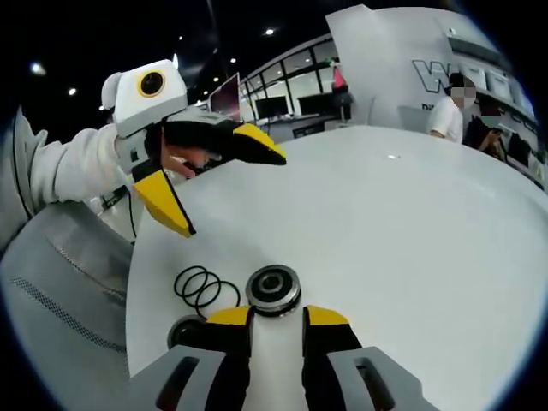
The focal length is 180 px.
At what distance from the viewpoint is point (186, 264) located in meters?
0.196

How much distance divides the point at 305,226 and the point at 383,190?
0.144 metres

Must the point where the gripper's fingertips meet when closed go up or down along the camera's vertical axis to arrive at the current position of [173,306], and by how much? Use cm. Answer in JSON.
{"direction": "down", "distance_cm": 2.6}

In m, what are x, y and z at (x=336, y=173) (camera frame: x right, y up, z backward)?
(0.115, 0.086, -0.328)

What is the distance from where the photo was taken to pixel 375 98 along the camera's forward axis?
1.527 metres

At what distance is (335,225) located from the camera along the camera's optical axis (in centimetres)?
19.9

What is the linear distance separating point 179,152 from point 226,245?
0.121 metres

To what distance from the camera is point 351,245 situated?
0.168m

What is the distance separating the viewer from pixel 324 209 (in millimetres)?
232

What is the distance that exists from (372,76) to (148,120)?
2.360 m

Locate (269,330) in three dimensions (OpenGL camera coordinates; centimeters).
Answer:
(-0.5, -8.2, -11.4)

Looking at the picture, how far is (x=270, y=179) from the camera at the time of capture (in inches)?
14.45

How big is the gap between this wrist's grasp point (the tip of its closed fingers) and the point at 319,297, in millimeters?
30

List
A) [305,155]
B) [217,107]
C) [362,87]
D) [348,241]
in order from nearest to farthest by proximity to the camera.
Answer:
[348,241] → [305,155] → [217,107] → [362,87]

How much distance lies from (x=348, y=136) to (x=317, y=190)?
0.510 metres

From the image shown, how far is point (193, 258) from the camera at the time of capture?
0.665 ft

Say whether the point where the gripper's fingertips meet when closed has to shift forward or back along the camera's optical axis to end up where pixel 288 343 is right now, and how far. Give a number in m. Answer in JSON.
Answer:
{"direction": "back", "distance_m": 0.023}

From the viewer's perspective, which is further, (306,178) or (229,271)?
(306,178)

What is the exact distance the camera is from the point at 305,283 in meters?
0.144

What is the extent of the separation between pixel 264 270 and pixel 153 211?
95mm

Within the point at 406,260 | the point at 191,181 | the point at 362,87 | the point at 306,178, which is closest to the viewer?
the point at 406,260

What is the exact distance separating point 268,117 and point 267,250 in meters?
2.644

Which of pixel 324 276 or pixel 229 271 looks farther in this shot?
pixel 229 271

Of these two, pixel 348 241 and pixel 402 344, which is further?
pixel 348 241

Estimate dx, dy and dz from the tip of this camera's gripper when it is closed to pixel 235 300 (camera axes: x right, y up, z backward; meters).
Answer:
(-0.039, -0.009, -0.018)

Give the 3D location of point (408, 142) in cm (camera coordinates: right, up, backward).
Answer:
(46.5, 26.7, -47.2)

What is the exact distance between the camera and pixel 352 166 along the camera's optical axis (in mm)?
345
